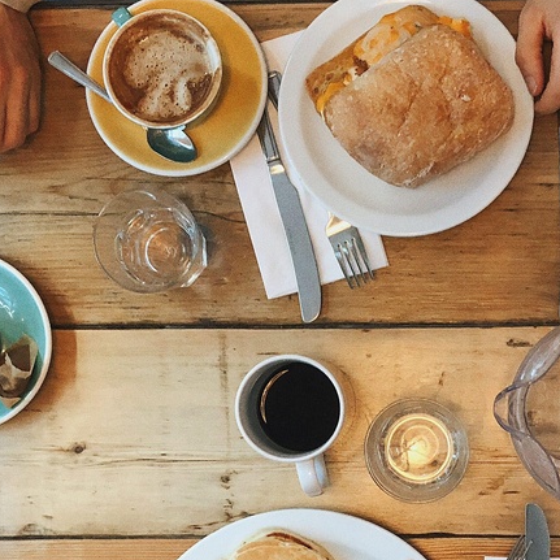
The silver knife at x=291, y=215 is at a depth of 80.2cm.
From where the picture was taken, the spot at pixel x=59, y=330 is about 82.0cm away.
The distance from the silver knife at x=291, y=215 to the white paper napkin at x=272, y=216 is 1.9cm.
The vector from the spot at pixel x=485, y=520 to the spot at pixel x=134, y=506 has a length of 30.6cm.
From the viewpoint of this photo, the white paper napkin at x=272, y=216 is 80.9cm away.
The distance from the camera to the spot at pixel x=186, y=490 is 81.5cm.
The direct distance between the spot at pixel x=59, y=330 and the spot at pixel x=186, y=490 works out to 18.0cm.
